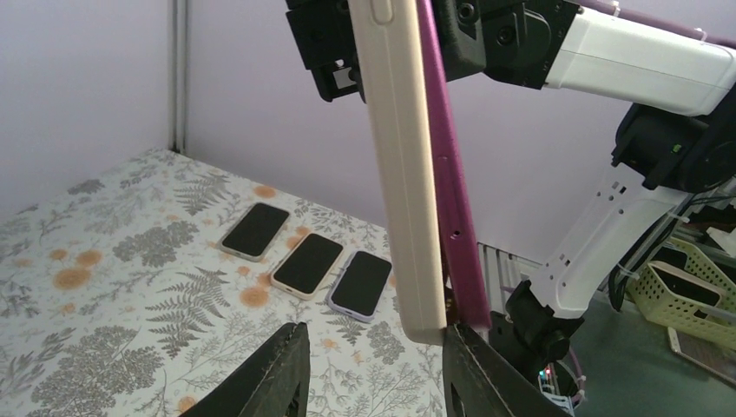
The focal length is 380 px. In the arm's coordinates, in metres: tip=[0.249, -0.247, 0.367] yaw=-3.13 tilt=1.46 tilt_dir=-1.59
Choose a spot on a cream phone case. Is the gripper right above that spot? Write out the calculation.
Cream phone case: at (384, 17)
Going straight down, the gripper lands at: (376, 343)
Offset right in the picture ≈ -0.018 m (as if seen from straight overhead; perspective puts the point's pixel right of the landing spot)
Offset up in the picture ≈ 0.011 m
Picture right, in the arm's axes = (cos(yaw), sin(yaw)) = (cos(-3.13), sin(-3.13)) = (-1.000, -0.012)
Picture up, in the arm's axes = (-sin(yaw), cos(yaw)) = (0.012, -1.000)
Move = offset right × picture right + offset up × picture up = -0.018 × (-1.000, -0.012) + 0.011 × (0.012, -1.000) = (0.018, -0.011) m
New position = tip + move = (0.249, -0.247) + (0.018, -0.011) = (0.267, -0.258) m
Length of the move = √(0.018² + (-0.011)²) = 0.021 m
Lined up (within 0.02 m)? 0.021 ≥ 0.02, so no
